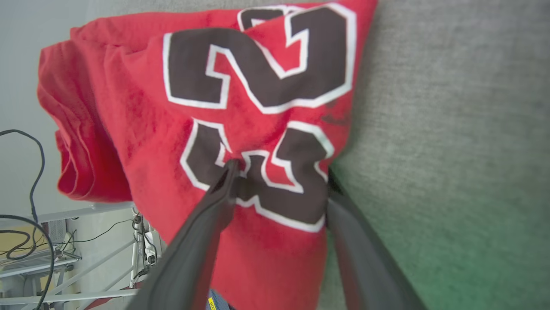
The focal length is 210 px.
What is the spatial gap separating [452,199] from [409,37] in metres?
0.051

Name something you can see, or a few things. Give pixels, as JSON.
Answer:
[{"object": "metal rack", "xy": [64, 254]}]

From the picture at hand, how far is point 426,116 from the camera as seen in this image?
6.2cm

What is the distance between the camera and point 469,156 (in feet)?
0.186

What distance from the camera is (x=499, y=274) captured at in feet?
0.181

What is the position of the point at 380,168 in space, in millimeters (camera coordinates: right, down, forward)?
(38, 6, 74)

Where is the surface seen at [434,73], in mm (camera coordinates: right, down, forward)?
(47, -23, 60)

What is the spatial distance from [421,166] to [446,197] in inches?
0.46

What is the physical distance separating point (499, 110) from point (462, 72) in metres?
0.014

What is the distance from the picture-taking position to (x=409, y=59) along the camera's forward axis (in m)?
0.063

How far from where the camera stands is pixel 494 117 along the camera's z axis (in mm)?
52

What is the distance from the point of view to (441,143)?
6.0 centimetres

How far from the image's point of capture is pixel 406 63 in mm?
64

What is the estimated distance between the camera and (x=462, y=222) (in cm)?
6.1
